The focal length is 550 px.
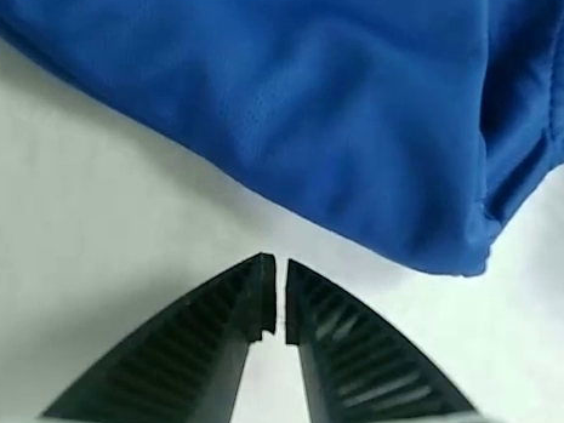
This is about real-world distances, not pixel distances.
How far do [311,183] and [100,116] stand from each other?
56 millimetres

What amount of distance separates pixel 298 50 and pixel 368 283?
0.063 meters

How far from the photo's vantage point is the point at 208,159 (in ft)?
0.434

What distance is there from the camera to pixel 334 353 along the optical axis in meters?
0.097

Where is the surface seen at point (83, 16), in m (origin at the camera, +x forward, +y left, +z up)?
(0.121, 0.044, 0.043)

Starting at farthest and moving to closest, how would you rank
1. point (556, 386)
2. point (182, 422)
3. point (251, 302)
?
point (556, 386)
point (251, 302)
point (182, 422)

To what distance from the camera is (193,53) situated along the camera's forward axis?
123 mm

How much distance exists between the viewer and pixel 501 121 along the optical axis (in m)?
0.133

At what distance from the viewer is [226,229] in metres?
0.140

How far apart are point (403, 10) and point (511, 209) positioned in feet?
0.186

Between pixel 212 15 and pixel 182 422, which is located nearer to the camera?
pixel 182 422

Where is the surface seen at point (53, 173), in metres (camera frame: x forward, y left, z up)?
(0.133, 0.054, 0.009)

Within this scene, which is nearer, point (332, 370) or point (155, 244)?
point (332, 370)

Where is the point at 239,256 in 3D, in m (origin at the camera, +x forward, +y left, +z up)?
(0.140, 0.011, -0.011)

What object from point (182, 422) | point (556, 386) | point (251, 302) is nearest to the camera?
point (182, 422)

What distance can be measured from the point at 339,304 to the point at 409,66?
0.189 feet

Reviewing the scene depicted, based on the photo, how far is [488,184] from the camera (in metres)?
0.134

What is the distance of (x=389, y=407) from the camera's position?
0.272ft

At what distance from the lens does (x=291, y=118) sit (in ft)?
0.407

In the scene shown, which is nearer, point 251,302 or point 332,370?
point 332,370

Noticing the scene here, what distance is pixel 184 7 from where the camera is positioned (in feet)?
0.405

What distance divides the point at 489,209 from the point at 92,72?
10.2cm

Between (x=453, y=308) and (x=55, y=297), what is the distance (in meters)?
0.102
